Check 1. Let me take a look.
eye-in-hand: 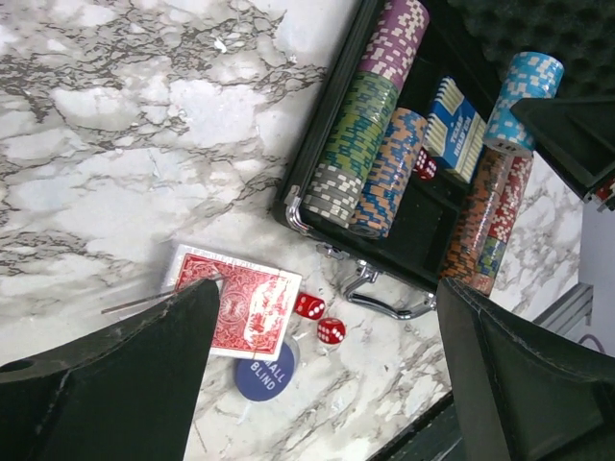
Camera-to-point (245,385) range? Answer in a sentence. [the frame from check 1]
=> Looking through the camera, point (245,385) is about 309 mm away.
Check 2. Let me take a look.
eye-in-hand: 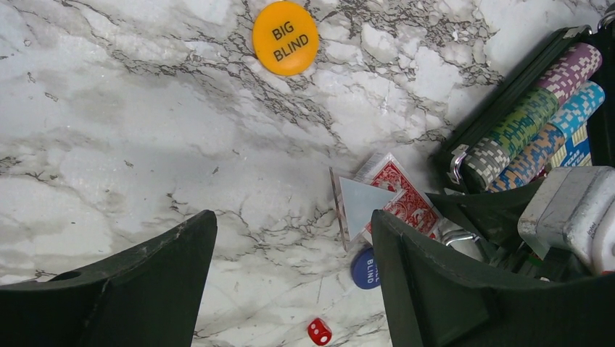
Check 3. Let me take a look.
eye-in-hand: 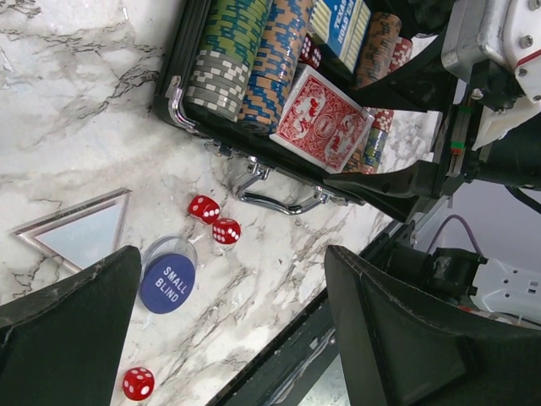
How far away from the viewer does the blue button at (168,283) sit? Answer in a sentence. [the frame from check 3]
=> Looking through the camera, the blue button at (168,283) is about 274 mm away.
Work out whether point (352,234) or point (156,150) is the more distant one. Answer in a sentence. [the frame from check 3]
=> Measured from the camera, the farther of point (352,234) and point (156,150) is point (352,234).
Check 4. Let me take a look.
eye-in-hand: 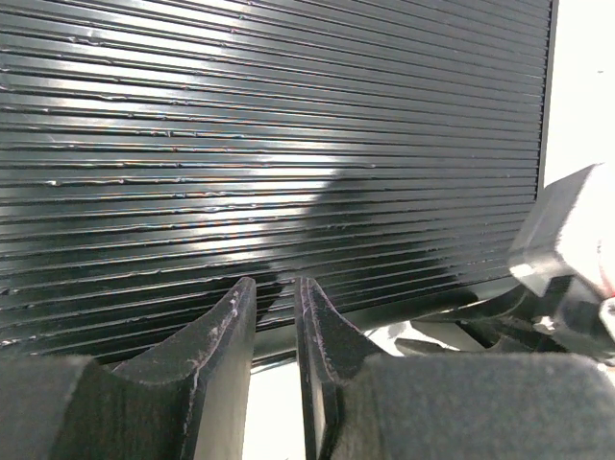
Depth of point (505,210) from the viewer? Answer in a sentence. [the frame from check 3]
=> Point (505,210) has a depth from the camera of 783 mm.
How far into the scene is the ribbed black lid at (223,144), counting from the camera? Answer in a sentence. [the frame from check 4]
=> The z-distance from the camera to the ribbed black lid at (223,144) is 136 mm.
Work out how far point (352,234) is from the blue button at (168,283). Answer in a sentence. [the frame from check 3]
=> Measured point to point, point (352,234) and the blue button at (168,283) are 314 mm apart.
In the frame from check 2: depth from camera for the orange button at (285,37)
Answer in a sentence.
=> The depth of the orange button at (285,37) is 217 mm.
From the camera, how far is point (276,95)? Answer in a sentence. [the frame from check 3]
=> From the lens, point (276,95) is about 265 mm away.
